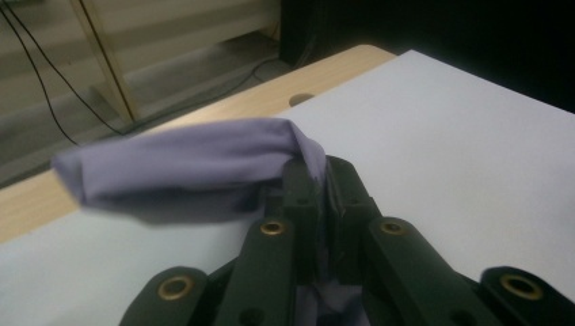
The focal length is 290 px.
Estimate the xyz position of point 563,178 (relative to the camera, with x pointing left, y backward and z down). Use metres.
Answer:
(-0.300, -0.315, 0.018)

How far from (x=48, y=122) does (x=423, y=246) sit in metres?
1.655

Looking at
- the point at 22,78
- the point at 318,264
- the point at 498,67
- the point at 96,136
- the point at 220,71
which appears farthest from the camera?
the point at 220,71

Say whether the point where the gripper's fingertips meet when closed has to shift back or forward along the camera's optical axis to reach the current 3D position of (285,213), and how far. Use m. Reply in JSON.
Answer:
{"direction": "back", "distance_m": 0.034}

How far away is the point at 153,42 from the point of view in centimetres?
125.0

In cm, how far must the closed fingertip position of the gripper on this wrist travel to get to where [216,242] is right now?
16.8

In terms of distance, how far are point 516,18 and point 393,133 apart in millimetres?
589

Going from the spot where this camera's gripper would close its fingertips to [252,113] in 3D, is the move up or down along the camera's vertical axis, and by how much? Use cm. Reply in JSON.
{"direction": "up", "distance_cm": 7.6}

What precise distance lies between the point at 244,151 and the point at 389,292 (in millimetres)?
71

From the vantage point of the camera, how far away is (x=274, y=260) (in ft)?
0.198

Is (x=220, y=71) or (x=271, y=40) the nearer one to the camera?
(x=220, y=71)

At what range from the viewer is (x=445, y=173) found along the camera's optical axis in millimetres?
316

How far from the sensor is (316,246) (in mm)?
85

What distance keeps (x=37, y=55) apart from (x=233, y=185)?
1241 millimetres

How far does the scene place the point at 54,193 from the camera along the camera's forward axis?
0.308 m

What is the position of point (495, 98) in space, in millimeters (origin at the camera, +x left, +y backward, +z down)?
(-303, -421, -92)

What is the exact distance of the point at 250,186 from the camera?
11.8cm

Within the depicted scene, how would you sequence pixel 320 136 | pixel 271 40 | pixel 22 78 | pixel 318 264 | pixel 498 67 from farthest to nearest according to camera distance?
1. pixel 271 40
2. pixel 22 78
3. pixel 498 67
4. pixel 320 136
5. pixel 318 264

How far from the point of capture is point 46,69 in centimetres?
101.2

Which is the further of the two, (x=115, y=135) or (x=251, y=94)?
(x=115, y=135)

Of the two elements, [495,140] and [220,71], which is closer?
[495,140]

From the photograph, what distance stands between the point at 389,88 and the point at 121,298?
0.406 meters

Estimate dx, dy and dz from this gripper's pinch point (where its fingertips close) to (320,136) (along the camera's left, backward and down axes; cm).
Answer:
(-3.0, -24.0, -3.7)

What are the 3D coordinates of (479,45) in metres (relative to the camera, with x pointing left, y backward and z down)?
(-0.506, -0.763, -0.306)

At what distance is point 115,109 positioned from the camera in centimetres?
134.1

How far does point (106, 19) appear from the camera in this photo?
3.597 feet
